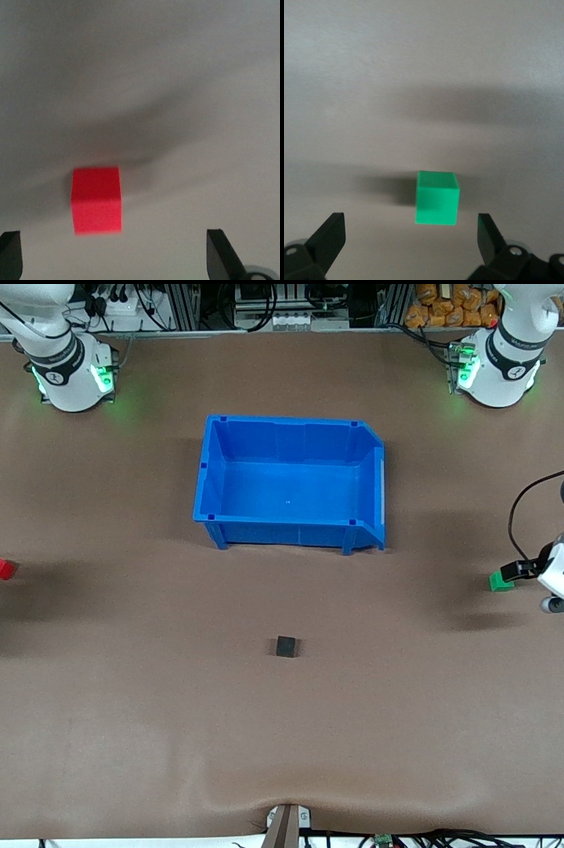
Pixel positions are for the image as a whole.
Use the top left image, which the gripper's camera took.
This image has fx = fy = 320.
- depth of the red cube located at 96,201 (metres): 0.219
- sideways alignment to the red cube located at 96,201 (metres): 0.015 to the left
